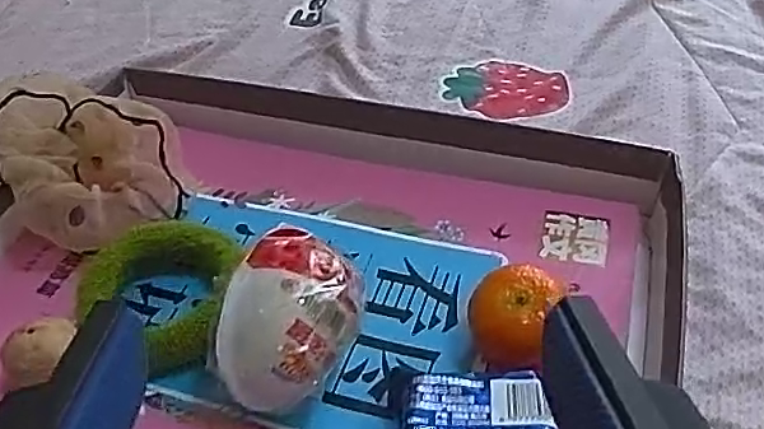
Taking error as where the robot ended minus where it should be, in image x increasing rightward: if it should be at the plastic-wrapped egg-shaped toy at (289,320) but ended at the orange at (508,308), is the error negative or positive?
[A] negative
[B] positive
B
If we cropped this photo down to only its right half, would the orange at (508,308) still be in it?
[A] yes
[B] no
A
